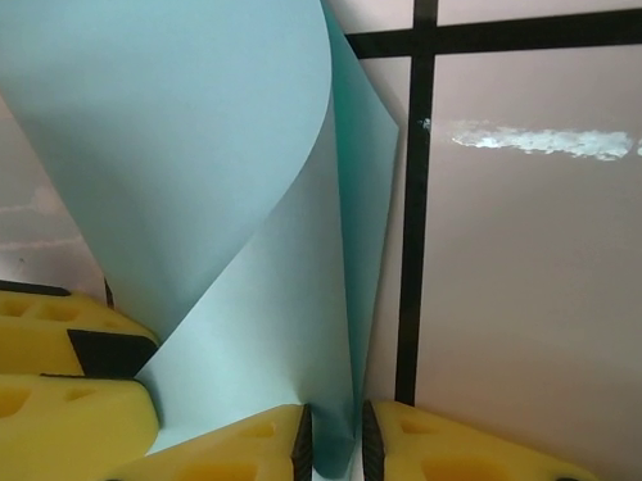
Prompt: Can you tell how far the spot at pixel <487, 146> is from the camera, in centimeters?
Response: 7.1

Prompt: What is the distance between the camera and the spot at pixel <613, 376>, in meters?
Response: 0.066

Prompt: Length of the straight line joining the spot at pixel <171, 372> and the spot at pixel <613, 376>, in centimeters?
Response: 9.1

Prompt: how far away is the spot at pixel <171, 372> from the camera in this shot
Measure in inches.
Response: 4.7

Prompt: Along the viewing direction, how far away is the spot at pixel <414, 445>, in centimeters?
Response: 7.2

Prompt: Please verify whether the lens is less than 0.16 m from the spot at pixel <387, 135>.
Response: yep

